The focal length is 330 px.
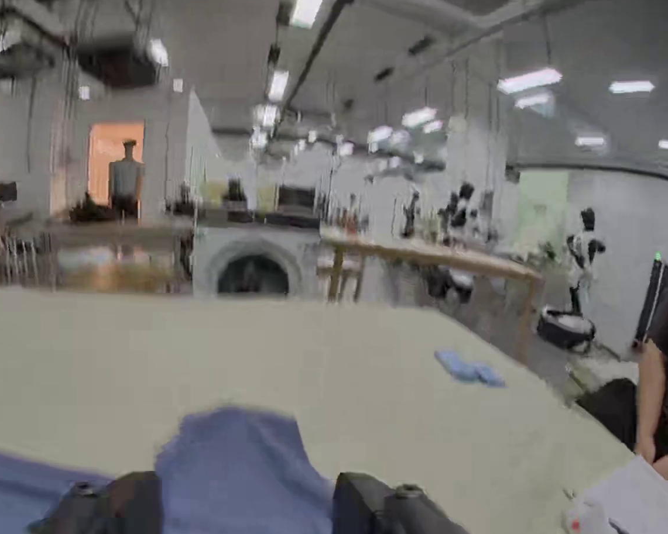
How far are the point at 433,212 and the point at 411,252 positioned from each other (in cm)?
566.2

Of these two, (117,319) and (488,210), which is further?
(488,210)

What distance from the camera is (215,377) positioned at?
50.5cm

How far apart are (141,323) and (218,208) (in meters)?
0.86

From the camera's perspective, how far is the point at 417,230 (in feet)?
22.69

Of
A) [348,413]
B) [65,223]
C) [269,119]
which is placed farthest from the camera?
[269,119]

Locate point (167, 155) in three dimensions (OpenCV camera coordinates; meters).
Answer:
(-2.997, -2.255, 5.603)

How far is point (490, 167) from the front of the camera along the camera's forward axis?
6438 mm

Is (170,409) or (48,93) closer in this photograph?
(170,409)

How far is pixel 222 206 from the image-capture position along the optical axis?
1457 mm

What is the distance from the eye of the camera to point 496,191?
650.3cm

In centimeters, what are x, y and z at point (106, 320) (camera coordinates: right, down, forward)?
(-53.9, 11.4, 65.6)

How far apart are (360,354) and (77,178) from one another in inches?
268.61

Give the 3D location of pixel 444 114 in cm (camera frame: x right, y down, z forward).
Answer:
(258.4, -339.6, 690.7)

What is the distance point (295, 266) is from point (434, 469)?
127.7 centimetres

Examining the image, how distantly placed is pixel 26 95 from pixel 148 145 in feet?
8.91

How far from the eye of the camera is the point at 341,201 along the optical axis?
8.37 meters

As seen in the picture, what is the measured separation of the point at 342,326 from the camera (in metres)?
0.90

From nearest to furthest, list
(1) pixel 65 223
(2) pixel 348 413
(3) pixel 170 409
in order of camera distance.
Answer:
(3) pixel 170 409
(2) pixel 348 413
(1) pixel 65 223

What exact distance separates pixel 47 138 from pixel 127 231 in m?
5.28

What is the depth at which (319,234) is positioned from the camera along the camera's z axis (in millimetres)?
1583

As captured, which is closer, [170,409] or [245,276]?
[170,409]

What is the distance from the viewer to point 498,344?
2.97 meters
